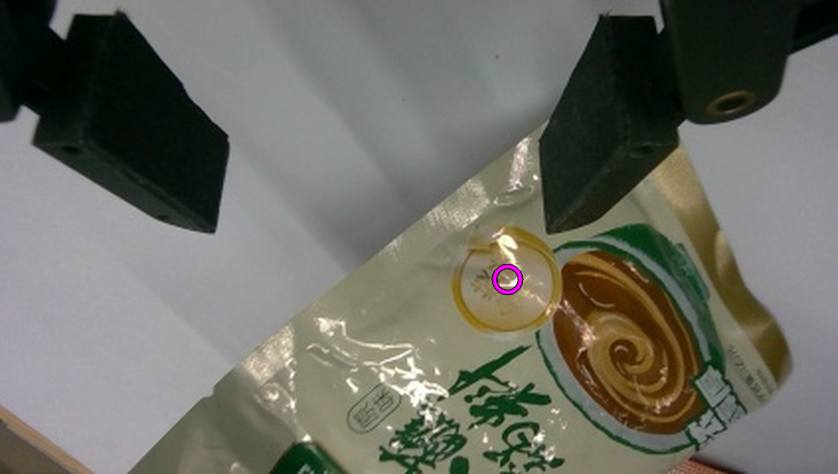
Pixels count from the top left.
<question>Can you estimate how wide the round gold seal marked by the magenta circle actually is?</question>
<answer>3.1 cm.</answer>
